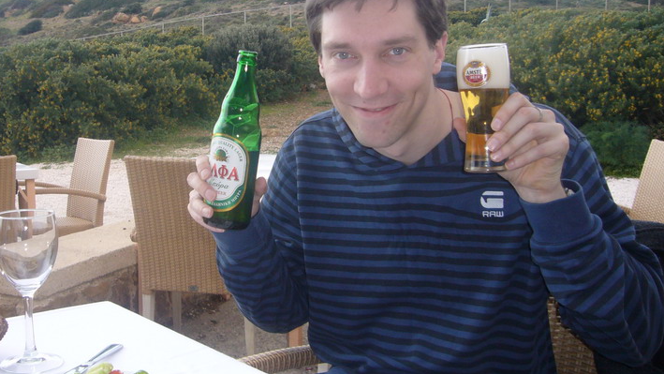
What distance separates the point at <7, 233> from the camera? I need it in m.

0.924 m

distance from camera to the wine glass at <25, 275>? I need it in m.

0.919 m

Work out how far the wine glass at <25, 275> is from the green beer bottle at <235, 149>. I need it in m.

0.294 m

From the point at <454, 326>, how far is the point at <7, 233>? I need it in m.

0.579 m

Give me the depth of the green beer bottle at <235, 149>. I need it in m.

1.041 m

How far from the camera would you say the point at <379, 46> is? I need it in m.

1.088 m

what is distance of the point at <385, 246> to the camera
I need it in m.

1.145 m

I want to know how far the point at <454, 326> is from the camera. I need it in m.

1.100 m

